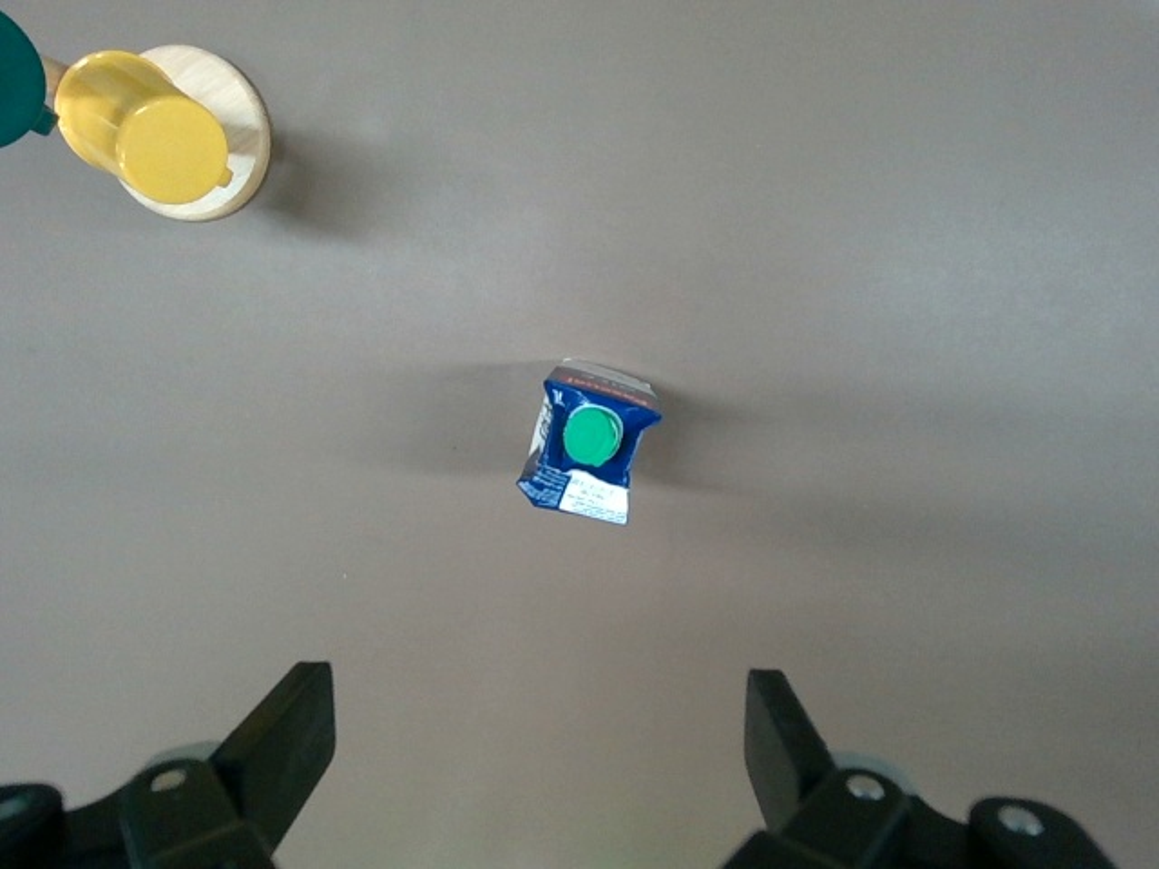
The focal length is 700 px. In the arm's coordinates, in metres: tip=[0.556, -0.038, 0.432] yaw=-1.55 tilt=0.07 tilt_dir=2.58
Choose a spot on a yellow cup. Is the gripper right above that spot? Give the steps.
Yellow cup: pixel (131, 125)
Spot straight below the gripper: (582, 491)
Gap right in the picture ≈ -0.262 m
Gap up in the picture ≈ 0.214 m
Picture right, in the arm's axes = (cos(yaw), sin(yaw)) = (cos(-1.55), sin(-1.55)) = (0.021, -1.000)
Picture up, in the arm's axes = (-sin(yaw), cos(yaw)) = (1.000, 0.021)
Move = gap right · picture right + gap up · picture up = -0.262 · (0.021, -1.000) + 0.214 · (1.000, 0.021) = (0.208, 0.266) m
Target = tip + move = (0.556, -0.038) + (0.208, 0.266) = (0.764, 0.228) m
Length of the move = √(0.208² + 0.266²) = 0.338 m
Lined up (within 0.02 m)? 0.338 ≥ 0.02, so no
